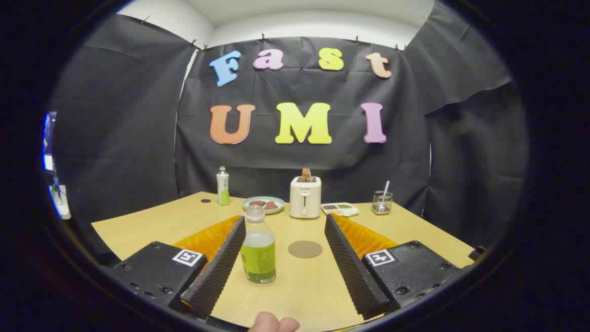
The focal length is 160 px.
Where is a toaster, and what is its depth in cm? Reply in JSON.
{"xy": [305, 197], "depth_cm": 58.1}
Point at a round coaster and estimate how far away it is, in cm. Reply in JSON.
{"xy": [305, 249], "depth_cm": 34.3}
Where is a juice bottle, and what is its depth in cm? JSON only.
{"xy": [258, 251], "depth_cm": 18.9}
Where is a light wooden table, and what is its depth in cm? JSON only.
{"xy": [172, 225], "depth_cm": 37.7}
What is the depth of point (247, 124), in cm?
96.7
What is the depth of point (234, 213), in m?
0.603
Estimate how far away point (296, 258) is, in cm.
30.3
